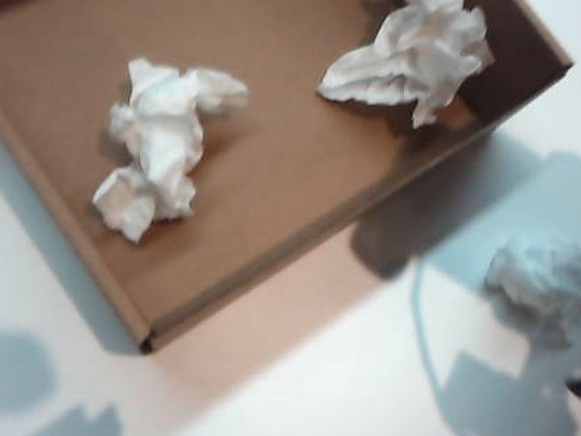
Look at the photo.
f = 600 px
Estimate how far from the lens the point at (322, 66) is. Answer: ~29 cm
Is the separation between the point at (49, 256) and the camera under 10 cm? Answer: No
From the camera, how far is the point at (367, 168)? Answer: ~28 cm
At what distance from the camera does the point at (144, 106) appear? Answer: ~23 cm
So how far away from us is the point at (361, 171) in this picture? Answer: ~28 cm
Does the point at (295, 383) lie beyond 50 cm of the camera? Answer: No
